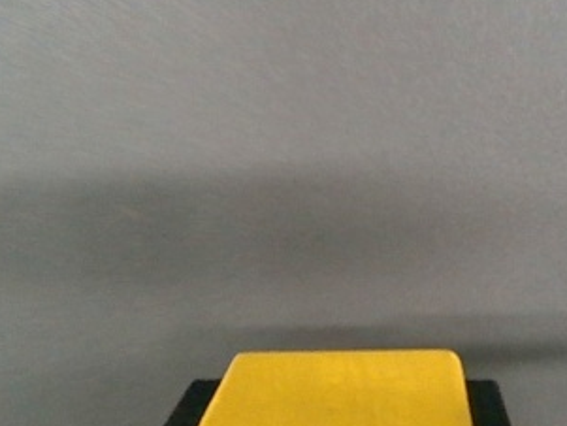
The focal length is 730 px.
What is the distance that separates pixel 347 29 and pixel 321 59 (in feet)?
0.04

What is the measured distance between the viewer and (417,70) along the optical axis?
7.46 inches

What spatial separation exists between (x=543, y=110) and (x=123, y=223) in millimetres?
120

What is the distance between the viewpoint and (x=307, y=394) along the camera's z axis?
0.14 m

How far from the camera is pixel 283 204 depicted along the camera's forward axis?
204 mm

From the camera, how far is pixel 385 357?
0.512 ft

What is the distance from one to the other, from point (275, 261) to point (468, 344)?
0.194ft

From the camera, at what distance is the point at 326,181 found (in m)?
0.20

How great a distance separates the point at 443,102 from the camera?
0.625ft

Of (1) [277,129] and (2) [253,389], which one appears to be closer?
(2) [253,389]

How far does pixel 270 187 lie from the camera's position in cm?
20.3

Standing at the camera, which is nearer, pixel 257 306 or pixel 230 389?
pixel 230 389

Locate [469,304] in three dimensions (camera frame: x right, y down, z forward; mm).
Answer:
(52, 26, 202)

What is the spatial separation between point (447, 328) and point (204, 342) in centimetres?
7.0

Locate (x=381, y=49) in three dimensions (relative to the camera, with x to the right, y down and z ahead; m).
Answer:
(0.026, -0.043, 0.190)

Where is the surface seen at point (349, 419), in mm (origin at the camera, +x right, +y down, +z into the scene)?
(12, 37, 132)

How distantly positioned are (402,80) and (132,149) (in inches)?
3.01

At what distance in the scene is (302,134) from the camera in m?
0.20

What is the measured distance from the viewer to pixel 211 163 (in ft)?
0.67

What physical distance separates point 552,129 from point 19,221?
151mm

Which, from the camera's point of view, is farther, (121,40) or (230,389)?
(121,40)
